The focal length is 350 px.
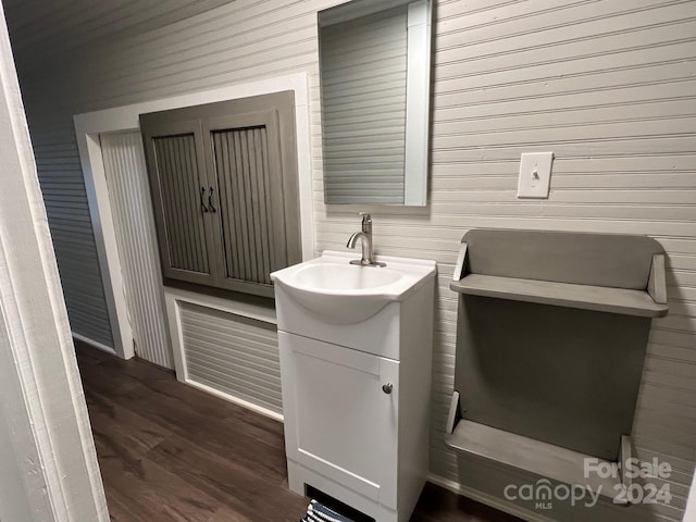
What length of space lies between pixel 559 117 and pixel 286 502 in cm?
177

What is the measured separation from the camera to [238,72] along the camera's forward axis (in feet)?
5.35

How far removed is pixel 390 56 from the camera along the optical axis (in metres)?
1.28

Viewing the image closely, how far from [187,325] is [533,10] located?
231 cm

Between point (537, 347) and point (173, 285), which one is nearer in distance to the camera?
point (537, 347)

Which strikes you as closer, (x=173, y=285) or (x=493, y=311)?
(x=493, y=311)

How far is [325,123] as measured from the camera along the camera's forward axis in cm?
145

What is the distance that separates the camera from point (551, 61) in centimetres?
105

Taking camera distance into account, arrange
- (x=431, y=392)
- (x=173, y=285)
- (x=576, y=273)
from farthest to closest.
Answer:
(x=173, y=285) > (x=431, y=392) > (x=576, y=273)

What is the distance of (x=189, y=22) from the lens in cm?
171

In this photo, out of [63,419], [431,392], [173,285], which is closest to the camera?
[63,419]

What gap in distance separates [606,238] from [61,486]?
1380 mm

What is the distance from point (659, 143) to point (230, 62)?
5.57ft

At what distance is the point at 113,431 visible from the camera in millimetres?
1930

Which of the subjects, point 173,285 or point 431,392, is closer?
point 431,392

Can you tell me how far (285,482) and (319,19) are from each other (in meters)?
1.98

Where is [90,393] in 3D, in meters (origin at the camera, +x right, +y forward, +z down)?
(-1.69, 2.28, 0.87)

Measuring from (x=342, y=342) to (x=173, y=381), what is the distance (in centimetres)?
175

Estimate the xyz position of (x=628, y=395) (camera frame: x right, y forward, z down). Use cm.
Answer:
(91, 112, 43)

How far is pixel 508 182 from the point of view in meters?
1.17

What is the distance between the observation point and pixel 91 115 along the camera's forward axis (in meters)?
2.22

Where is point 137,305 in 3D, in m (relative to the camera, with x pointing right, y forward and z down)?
(-1.57, 2.58, 0.33)

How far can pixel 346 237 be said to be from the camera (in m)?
1.53
